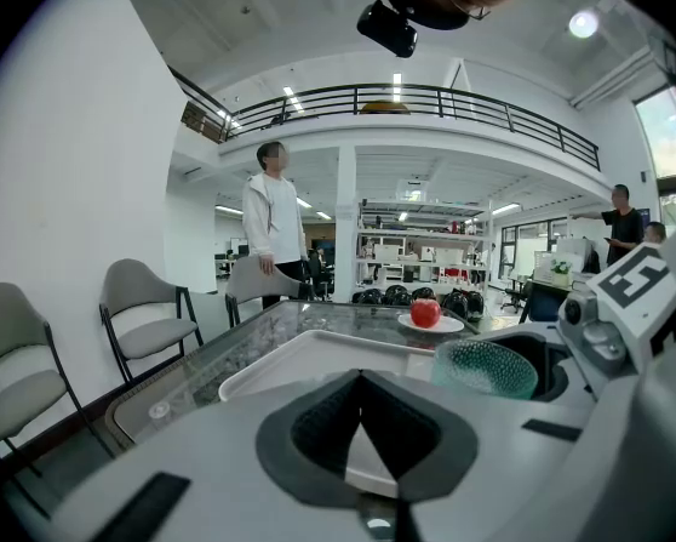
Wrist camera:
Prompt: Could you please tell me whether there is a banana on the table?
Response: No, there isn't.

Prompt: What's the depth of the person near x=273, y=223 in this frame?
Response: 1.30 metres

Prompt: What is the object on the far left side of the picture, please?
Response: It is a grey chair with dark legs.

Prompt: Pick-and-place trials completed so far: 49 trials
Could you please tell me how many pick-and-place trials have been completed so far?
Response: So far, 49 trials have been completed.

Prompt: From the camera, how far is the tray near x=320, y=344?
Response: 0.34 metres

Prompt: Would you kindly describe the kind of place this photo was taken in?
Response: It is a bright indoor workspace with white walls and an upper level behind a dark railing.

